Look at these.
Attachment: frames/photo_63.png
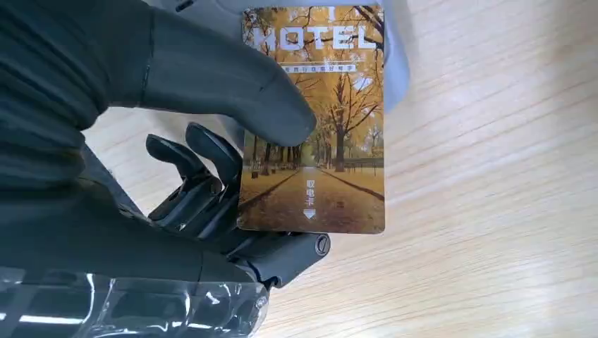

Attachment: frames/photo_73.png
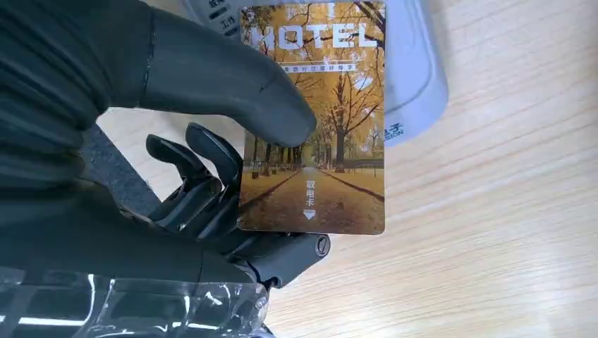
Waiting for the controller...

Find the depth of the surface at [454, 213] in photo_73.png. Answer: 17.8 centimeters
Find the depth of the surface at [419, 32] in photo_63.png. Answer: 14.1 centimeters
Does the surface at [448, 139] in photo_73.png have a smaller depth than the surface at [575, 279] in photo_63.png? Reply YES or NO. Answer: YES
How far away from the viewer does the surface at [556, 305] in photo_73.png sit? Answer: 20.5 centimeters
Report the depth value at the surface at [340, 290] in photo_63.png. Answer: 21.7 centimeters
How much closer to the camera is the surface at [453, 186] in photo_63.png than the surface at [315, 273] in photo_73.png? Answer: 3.6 centimeters
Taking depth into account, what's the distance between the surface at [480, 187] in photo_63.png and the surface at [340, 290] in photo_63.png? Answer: 11.5 centimeters
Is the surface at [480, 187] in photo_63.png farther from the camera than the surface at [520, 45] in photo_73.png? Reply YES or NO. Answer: YES
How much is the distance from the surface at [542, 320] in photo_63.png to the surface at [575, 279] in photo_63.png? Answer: 4.1 centimeters
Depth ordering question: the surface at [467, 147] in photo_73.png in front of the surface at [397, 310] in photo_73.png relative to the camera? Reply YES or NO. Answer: YES
